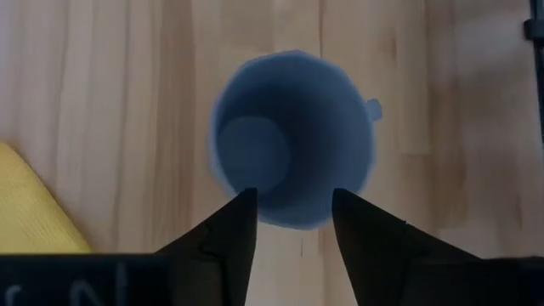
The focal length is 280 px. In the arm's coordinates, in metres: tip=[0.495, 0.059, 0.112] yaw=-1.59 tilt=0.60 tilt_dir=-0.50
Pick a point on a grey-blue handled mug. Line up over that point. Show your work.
Grey-blue handled mug: at (293, 147)
Where the gripper would land: (243, 204)
Gap right in the image ≈ 0.039 m
Gap up in the image ≈ 0.047 m
Image right, in the arm's axes = (cos(yaw), sin(yaw)) = (cos(-1.59), sin(-1.59)) = (-0.019, -1.000)
Image up, in the arm's axes = (-sin(yaw), cos(yaw)) = (1.000, -0.019)
Move = gap right × image right + gap up × image up = 0.039 × (-0.019, -1.000) + 0.047 × (1.000, -0.019) = (0.046, -0.040) m
Goal = tip + move = (0.495, 0.059) + (0.046, -0.040) = (0.541, 0.019) m
Length of the move = √(0.046² + (-0.040)²) = 0.061 m
Already lined up (within 0.02 m)? 0.061 ≥ 0.02, so no
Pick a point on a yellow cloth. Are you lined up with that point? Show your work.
Yellow cloth: at (38, 230)
Where the gripper would land: (243, 204)
Gap right in the image ≈ -0.127 m
Gap up in the image ≈ -0.015 m
Image right, in the arm's axes = (cos(yaw), sin(yaw)) = (cos(-1.59), sin(-1.59)) = (-0.019, -1.000)
Image up, in the arm's axes = (-sin(yaw), cos(yaw)) = (1.000, -0.019)
Move = gap right × image right + gap up × image up = -0.127 × (-0.019, -1.000) + (-0.015) × (1.000, -0.019) = (-0.013, 0.127) m
Goal = tip + move = (0.495, 0.059) + (-0.013, 0.127) = (0.482, 0.186) m
Length of the move = √((-0.013)² + 0.127²) = 0.128 m
Lined up (within 0.02 m)? 0.128 ≥ 0.02, so no
